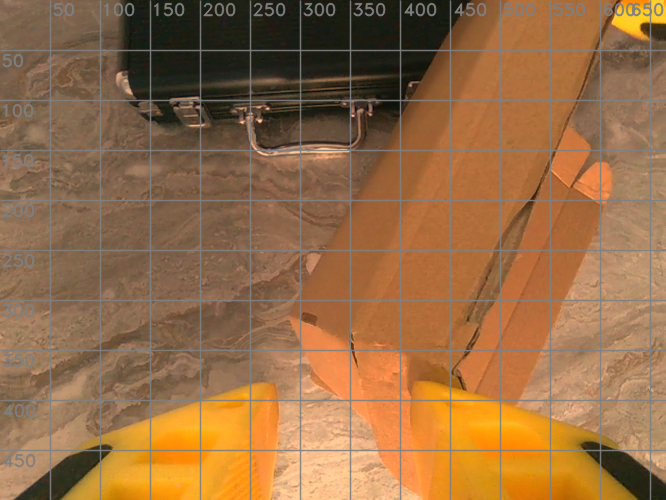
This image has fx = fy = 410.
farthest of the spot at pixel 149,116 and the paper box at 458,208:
spot at pixel 149,116
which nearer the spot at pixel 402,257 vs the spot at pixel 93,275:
spot at pixel 402,257
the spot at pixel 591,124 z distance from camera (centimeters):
37
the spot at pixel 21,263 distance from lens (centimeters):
35
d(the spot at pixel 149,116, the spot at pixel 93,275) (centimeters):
15
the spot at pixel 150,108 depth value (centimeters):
34
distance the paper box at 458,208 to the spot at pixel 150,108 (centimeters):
32
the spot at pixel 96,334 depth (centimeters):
34
